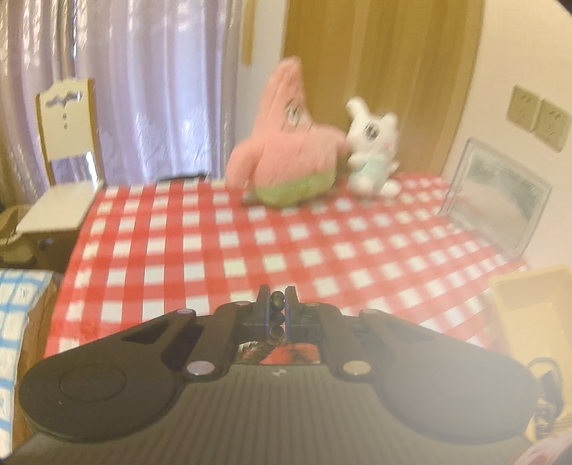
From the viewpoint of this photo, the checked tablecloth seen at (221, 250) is 36.6 cm away.
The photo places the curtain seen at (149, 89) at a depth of 104.4 cm.
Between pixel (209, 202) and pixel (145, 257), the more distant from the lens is pixel (209, 202).
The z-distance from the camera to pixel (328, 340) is 7.4 cm.
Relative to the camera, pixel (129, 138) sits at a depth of 115.1 cm.
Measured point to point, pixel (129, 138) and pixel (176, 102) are 30.0 cm apart.
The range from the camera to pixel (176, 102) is 112.9 cm.
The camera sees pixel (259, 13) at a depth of 52.2 cm.
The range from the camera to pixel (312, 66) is 41.1 cm.
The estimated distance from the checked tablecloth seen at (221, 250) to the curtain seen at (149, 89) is 110.1 cm.
